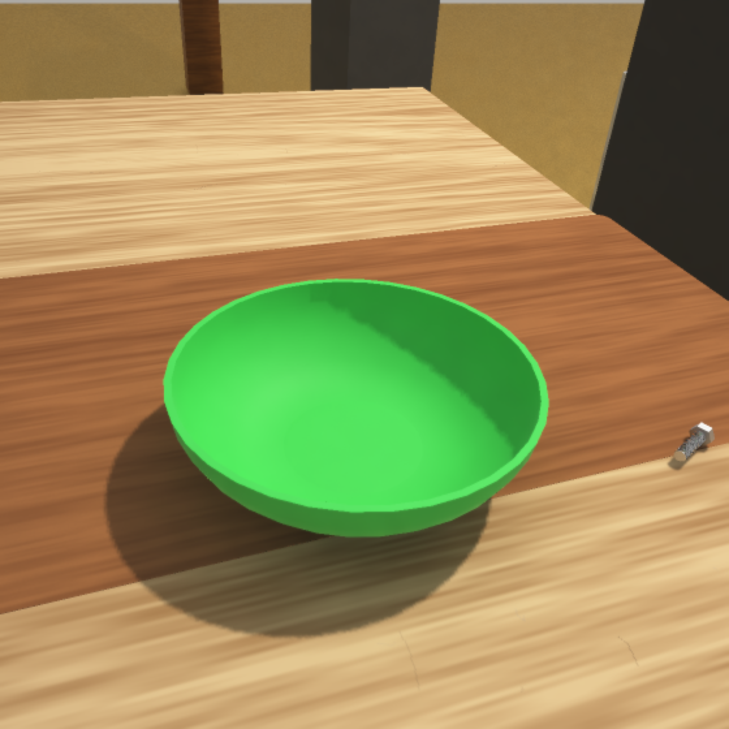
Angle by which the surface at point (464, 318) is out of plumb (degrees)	10°
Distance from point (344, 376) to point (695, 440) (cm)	16.5 centimetres
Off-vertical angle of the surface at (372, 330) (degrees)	39°
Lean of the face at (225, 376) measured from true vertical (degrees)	41°
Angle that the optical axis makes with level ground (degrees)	36°
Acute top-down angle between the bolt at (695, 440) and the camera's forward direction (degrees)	43°
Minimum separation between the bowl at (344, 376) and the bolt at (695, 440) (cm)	7.4 centimetres
